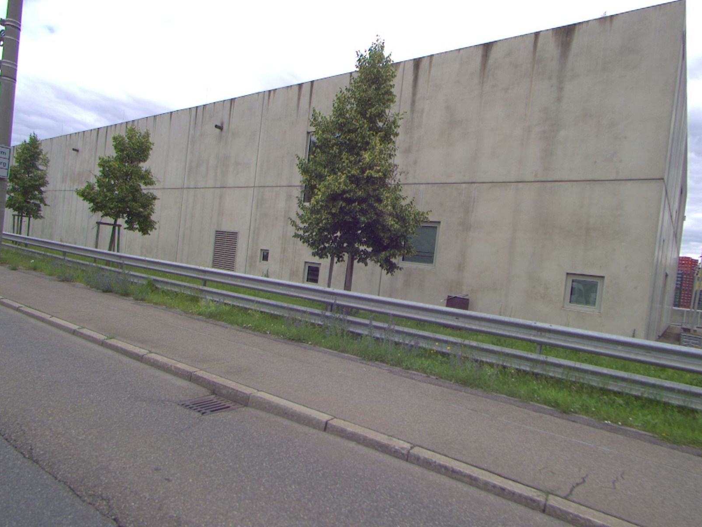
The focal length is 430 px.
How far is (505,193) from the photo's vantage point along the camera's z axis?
11.0 meters

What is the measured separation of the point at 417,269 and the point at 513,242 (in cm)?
286

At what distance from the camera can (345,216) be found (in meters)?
9.33

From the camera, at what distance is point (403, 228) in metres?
10.0

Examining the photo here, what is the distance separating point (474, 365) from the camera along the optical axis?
611 centimetres

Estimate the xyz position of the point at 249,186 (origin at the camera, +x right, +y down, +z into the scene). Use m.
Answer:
(-4.03, -2.94, 17.55)

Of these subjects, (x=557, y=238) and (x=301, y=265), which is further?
(x=301, y=265)

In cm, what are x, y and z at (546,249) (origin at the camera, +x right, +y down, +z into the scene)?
(473, -33, 1032)

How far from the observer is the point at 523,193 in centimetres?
1076

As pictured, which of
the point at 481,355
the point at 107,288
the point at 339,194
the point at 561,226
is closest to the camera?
the point at 481,355

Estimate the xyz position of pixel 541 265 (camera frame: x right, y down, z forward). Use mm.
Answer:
(4625, 45, 10375)

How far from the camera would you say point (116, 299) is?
1031 centimetres

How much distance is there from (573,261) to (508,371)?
4.82 metres

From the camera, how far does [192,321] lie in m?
8.57

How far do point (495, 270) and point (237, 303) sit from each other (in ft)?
21.2

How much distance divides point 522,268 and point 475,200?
2156 mm

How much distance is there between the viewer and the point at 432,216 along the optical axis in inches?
484

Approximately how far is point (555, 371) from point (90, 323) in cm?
751

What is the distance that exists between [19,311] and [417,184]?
9.74 meters

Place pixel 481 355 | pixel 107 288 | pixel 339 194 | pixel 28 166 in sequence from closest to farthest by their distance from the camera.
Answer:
pixel 481 355, pixel 339 194, pixel 107 288, pixel 28 166

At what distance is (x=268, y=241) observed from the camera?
16.6 metres

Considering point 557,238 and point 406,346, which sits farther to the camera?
point 557,238

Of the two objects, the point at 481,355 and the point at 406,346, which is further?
the point at 406,346
